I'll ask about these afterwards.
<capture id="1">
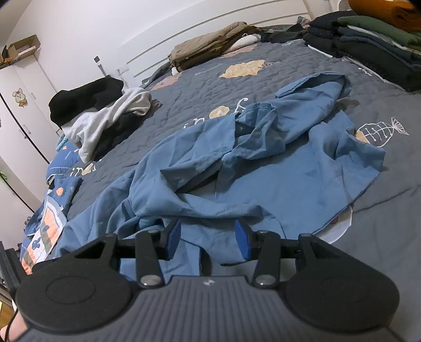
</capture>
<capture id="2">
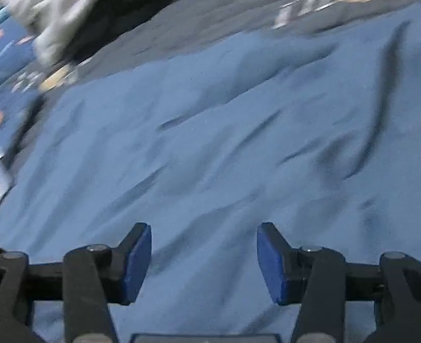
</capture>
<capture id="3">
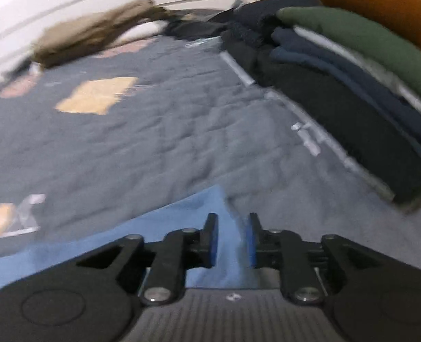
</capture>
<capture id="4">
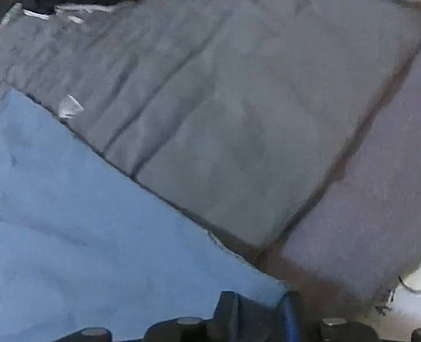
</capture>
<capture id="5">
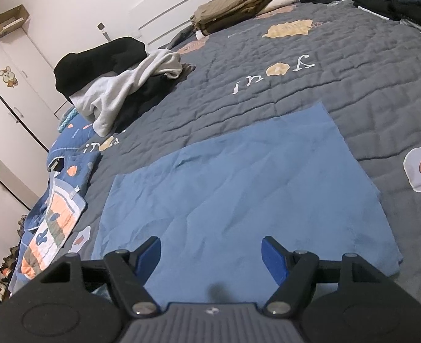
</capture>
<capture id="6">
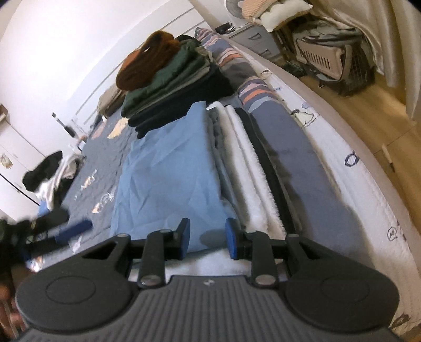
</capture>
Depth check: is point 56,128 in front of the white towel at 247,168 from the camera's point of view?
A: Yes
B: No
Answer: B
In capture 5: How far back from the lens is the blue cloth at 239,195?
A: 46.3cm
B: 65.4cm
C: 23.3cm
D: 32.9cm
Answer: C
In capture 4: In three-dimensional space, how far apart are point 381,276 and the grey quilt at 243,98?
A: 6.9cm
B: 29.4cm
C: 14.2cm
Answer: C
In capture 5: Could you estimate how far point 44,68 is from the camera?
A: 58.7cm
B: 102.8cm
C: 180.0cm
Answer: C
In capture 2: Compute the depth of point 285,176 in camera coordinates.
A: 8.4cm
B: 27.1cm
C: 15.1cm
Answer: B
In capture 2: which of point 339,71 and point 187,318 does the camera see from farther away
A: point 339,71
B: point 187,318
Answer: A
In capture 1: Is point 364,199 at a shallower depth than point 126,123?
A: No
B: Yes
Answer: B
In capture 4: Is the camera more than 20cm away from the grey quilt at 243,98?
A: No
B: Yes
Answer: B
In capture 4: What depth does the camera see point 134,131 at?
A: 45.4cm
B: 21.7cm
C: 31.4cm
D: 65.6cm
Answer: C
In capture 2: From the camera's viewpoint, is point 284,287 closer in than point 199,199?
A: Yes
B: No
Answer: A
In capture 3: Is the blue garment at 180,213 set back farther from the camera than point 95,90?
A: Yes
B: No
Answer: B
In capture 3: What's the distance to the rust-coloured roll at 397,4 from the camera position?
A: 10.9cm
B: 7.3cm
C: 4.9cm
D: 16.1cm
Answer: D
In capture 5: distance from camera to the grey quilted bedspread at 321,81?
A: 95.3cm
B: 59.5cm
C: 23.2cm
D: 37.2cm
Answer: D
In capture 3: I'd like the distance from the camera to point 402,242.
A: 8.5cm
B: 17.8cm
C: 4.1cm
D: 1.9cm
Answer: B
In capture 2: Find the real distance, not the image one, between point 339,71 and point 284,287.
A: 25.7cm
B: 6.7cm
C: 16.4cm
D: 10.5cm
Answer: A
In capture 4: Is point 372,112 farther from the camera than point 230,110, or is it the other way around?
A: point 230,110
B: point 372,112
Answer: A
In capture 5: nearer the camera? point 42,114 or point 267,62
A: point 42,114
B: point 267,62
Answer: B
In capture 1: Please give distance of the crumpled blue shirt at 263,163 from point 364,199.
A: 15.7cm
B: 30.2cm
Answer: A
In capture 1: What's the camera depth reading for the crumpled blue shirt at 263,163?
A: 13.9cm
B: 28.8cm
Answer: B
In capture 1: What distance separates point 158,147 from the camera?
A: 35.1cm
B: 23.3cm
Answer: A
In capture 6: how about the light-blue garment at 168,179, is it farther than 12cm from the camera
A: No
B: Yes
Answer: B
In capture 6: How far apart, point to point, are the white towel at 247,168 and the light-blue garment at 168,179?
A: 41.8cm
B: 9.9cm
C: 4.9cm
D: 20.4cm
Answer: B
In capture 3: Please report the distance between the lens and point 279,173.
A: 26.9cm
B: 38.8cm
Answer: A
